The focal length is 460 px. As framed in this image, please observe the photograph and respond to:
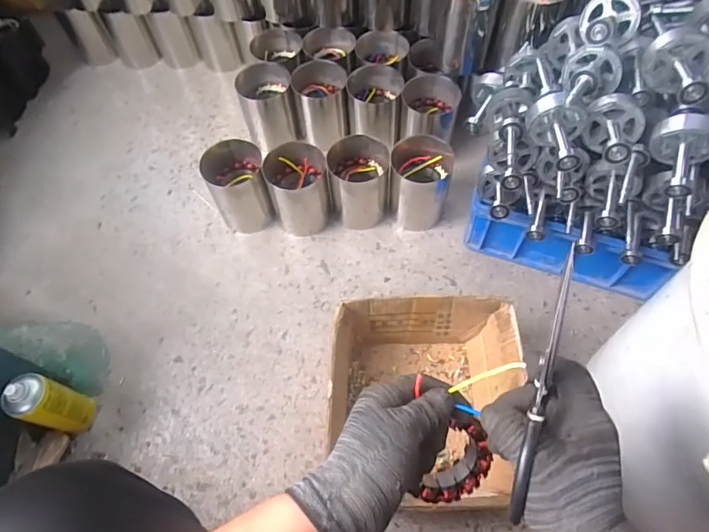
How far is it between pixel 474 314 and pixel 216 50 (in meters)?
0.97

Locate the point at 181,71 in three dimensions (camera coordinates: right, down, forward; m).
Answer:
(-0.476, -0.534, 1.278)

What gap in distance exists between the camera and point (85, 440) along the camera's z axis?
2.601ft

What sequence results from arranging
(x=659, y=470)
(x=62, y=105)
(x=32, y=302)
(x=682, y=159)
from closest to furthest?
1. (x=659, y=470)
2. (x=682, y=159)
3. (x=32, y=302)
4. (x=62, y=105)

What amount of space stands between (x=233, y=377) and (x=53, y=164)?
2.420 ft

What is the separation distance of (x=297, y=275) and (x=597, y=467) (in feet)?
2.29

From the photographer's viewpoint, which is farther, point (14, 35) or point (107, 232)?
point (14, 35)

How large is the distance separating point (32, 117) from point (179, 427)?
0.91 meters

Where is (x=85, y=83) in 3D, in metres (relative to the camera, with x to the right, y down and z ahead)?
(-0.715, -0.485, 1.237)

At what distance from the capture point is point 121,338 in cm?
88.0

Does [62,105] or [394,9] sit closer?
[394,9]

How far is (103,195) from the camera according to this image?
3.462ft

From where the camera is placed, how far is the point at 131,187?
1064mm

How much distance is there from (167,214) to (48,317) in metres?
0.31

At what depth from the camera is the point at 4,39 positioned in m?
1.07

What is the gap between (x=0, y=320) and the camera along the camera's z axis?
35.14 inches

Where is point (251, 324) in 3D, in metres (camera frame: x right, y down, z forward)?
(-0.199, 0.113, 0.894)

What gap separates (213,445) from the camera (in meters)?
0.79

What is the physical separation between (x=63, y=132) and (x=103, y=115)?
0.10 m

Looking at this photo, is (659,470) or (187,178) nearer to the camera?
(659,470)

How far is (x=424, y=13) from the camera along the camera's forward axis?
3.372 ft

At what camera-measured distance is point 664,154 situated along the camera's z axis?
65.0 cm

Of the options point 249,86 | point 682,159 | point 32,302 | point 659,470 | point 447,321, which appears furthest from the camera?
point 249,86
